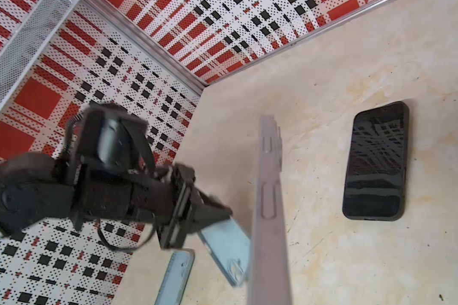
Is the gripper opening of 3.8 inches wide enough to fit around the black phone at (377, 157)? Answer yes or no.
yes
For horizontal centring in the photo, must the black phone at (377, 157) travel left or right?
left
